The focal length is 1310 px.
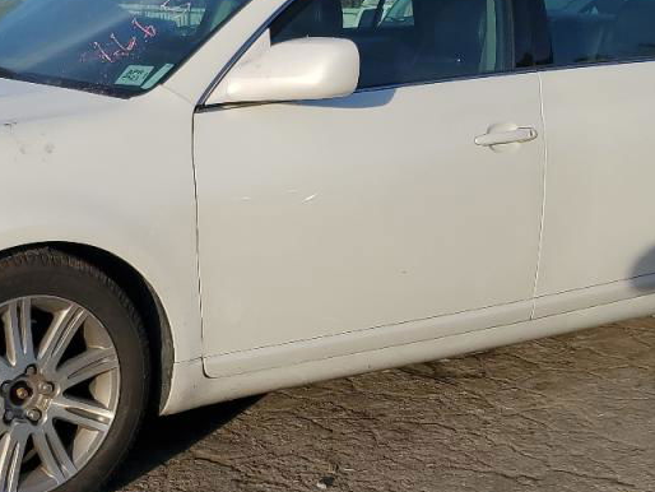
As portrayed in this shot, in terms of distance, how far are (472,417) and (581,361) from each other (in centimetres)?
83

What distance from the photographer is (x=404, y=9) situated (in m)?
4.09

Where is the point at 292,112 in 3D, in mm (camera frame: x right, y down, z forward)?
(-99, -368, 3625)

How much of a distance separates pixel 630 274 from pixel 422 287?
0.93 meters

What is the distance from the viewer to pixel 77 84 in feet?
11.9

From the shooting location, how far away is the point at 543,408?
14.7 feet

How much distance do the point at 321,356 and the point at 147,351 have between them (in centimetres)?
58

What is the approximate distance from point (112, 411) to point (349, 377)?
4.80ft

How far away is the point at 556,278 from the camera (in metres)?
4.29

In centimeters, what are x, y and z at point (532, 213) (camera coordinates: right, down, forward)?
(63, -10, 414)

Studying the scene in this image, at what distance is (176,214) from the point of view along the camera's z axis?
339 centimetres

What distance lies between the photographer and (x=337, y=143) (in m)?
3.68

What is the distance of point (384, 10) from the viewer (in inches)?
159

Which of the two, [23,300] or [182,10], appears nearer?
[23,300]

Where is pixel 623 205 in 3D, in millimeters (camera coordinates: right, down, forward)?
(967, -131, 4404)

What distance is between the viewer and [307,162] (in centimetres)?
362

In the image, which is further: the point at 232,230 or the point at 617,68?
the point at 617,68

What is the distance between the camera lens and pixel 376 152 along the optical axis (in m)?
3.75

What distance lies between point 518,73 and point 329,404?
4.09 feet

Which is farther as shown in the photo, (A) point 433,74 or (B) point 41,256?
(A) point 433,74

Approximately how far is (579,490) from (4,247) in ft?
5.92
